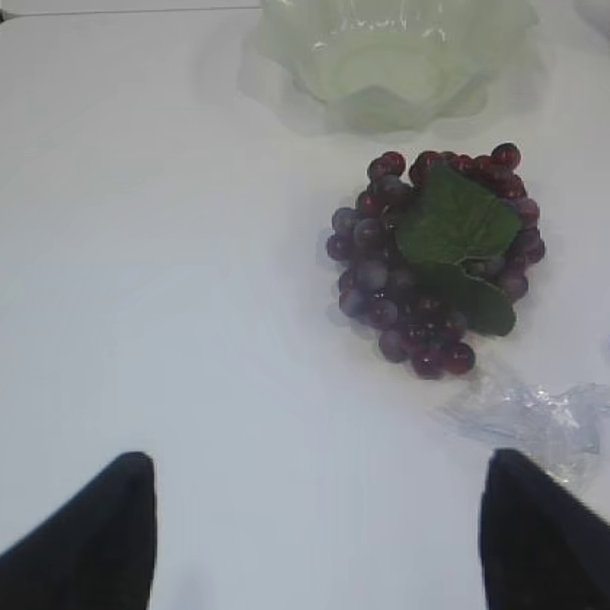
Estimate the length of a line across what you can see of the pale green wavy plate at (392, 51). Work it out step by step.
Physical size ≈ 18.9 cm
Opposite edges: (270, 59), (510, 59)
Size in pixels = 510 - 270 = 240 px
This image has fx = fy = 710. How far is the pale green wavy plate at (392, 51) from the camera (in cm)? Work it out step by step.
Distance from the camera = focal length × physical size / size in pixels = 710 × 18.9 / 240 = 55.9 cm
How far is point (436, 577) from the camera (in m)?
0.35
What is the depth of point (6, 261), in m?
0.48
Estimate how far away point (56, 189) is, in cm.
52.3
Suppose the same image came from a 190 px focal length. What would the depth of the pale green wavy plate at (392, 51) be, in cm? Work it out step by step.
Distance from the camera = focal length × physical size / size in pixels = 190 × 18.9 / 240 = 15.0 cm
